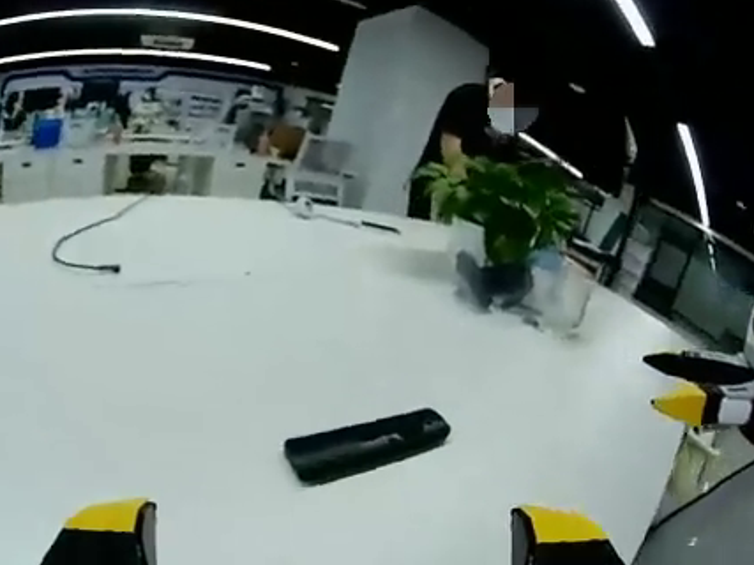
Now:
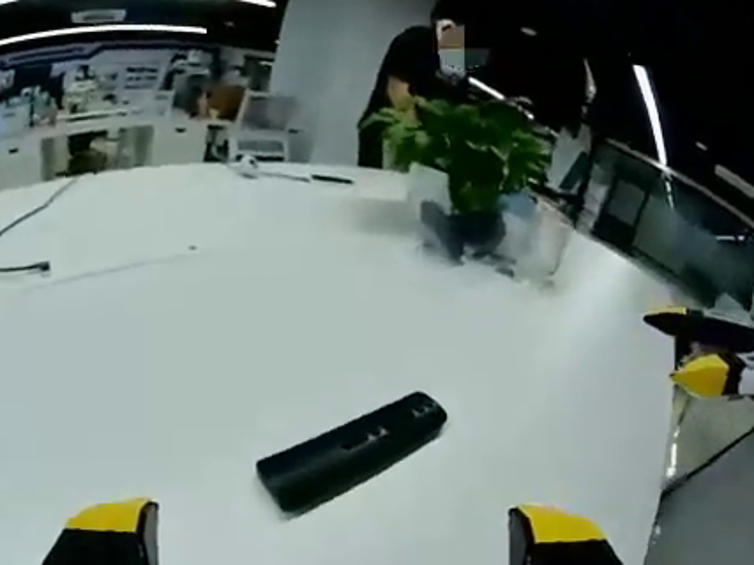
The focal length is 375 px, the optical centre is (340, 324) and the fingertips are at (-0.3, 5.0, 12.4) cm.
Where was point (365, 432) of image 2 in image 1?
[379, 432]
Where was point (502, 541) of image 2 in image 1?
[503, 541]
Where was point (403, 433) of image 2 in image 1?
[412, 438]
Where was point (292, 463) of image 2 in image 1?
[313, 447]
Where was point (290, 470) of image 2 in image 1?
[311, 452]
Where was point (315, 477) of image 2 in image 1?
[331, 459]
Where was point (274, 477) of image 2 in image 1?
[297, 455]
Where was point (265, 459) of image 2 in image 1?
[291, 439]
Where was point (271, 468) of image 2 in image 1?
[295, 447]
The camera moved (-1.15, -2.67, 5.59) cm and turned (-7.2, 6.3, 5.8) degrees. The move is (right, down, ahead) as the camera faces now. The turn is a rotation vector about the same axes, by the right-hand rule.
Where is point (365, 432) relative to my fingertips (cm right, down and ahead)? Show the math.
In image 1: (379, 432)
Lens distortion: small
With the camera's turn undone = (379, 432) rotated by (7.2, -6.3, -5.8) degrees = (345, 380)
Shift in y = 380 - 432 = -52 px
Pixels from centre = 380 - 324 = 56 px
Depth = (focal length * move down - pixels from centre * move ahead) / shift = (375 * (-2.67) - 56 * 5.59) / (-52) = (-1001.25 - 313.04) / (-52) = -1314.29 / (-52) = 25.3 cm
Right of the camera: about 1.7 cm
Down from the camera: about 7.5 cm
Offset = (right, down, depth) - fingertips = (1.7, 7.5, 25.3) - (-0.3, 5.0, 12.4) = (2.0, 2.5, 12.9) cm
Between the fingers? no
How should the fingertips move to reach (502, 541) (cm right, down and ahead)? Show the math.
In image 1: (503, 541)
Lens distortion: too large to triangulate
Depth by eye: about 20.1 cm
Right of the camera: about 10.7 cm
Down from the camera: about 14.3 cm
Offset = (right, down, depth) - fingertips = (10.7, 14.3, 20.1) - (-0.3, 5.0, 12.4) = (11.0, 9.3, 7.7) cm
Between the fingers? no
